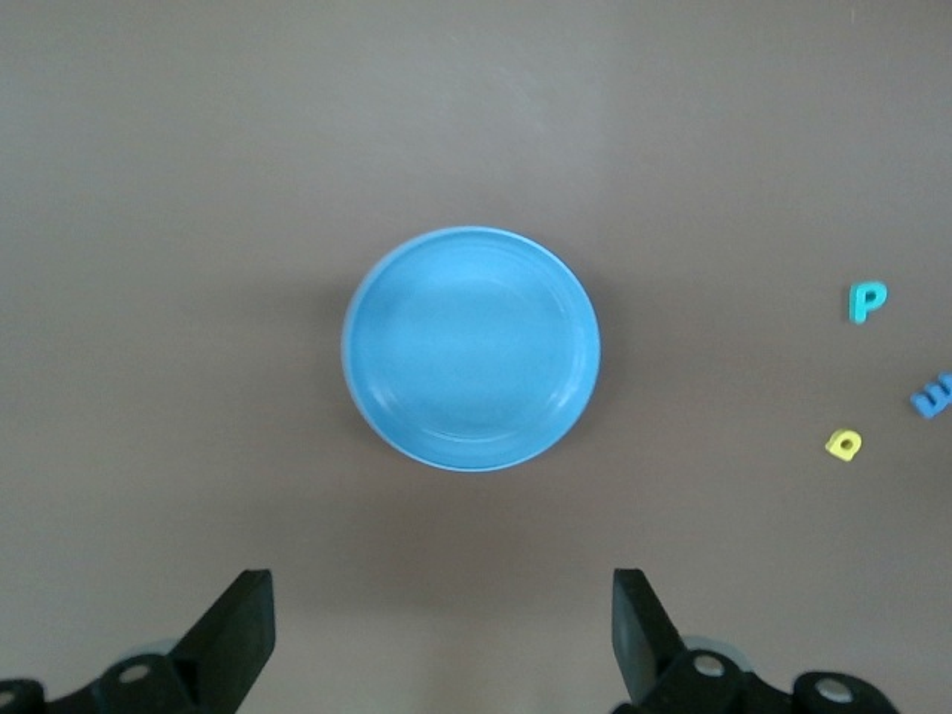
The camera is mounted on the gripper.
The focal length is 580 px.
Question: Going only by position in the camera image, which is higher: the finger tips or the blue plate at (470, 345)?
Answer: In the camera image, the blue plate at (470, 345) appears higher than the finger tips.

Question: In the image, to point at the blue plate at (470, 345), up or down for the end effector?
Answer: Head up to aim at the blue plate.

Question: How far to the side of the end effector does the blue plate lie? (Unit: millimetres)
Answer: My estimate is 2 mm right.

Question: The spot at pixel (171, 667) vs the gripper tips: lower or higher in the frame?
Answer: The spot at pixel (171, 667) is lower in the frame.

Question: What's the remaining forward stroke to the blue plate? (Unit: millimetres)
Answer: Estimated 304 mm.

